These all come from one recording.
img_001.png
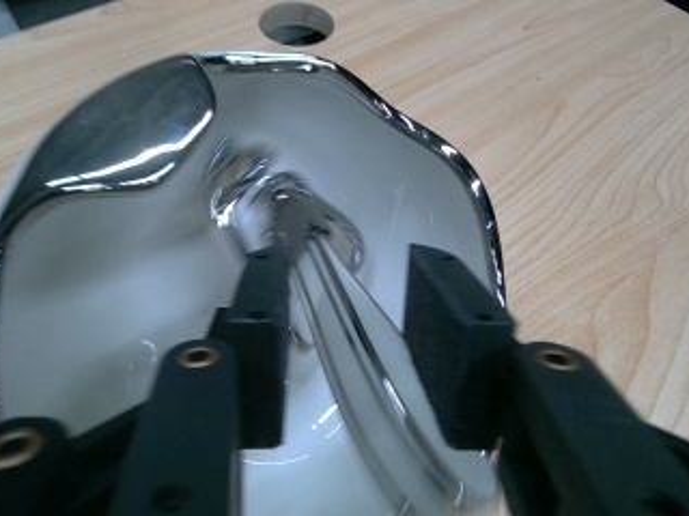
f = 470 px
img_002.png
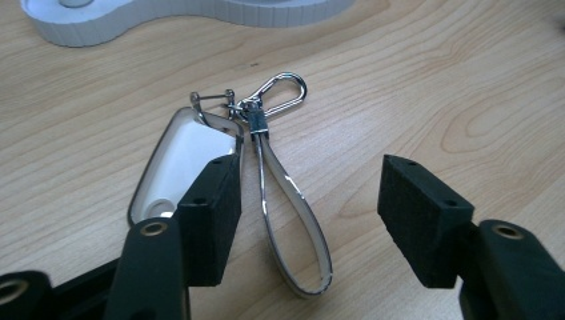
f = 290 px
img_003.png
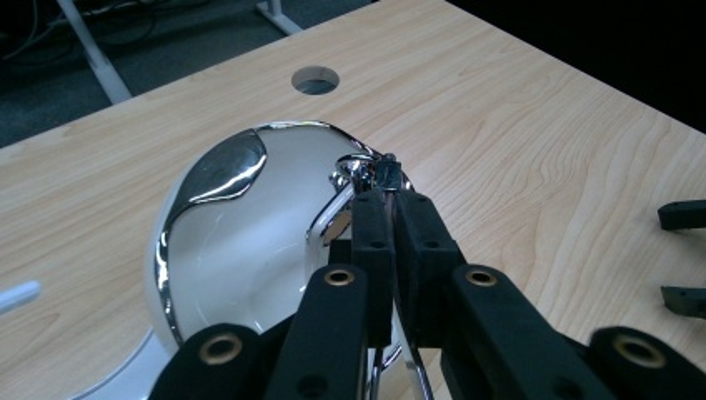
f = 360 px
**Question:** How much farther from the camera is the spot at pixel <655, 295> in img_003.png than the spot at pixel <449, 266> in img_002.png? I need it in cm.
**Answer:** 21.9 centimeters

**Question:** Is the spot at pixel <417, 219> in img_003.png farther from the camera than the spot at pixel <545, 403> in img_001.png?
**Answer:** yes

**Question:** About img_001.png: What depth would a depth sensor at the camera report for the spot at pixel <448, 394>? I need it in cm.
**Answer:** ~8.3 centimeters

